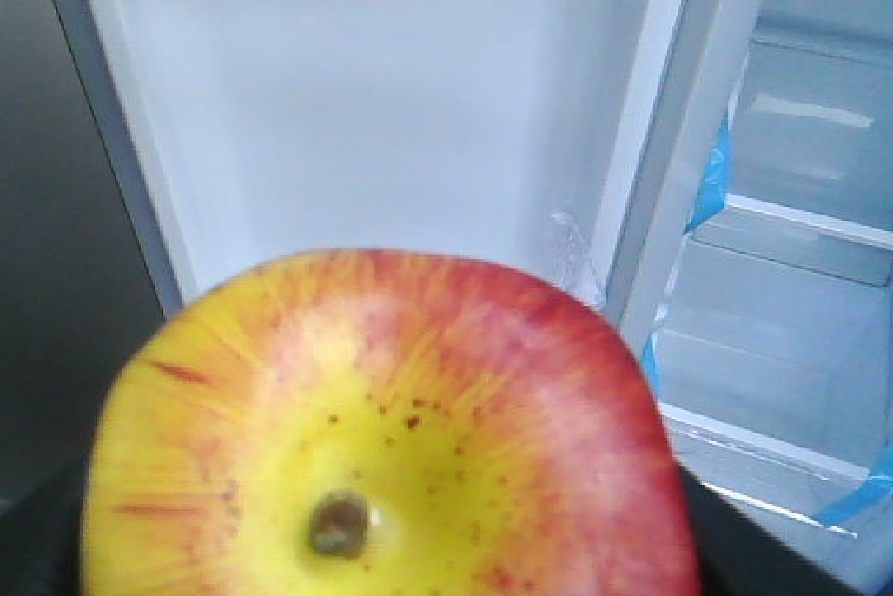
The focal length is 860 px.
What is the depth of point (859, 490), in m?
0.969
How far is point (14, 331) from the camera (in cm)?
162.3
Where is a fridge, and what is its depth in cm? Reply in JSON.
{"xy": [657, 99], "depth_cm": 55.4}
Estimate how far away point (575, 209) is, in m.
0.641
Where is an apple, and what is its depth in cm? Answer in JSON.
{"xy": [388, 496], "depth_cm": 8.5}
